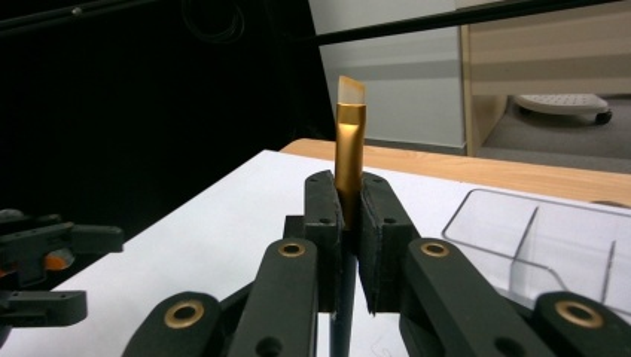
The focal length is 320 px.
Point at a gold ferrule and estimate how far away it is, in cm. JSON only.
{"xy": [351, 112], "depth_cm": 8.9}
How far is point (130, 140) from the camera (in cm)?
119.9
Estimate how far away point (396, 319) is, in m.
0.280
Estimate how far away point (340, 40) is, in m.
1.259
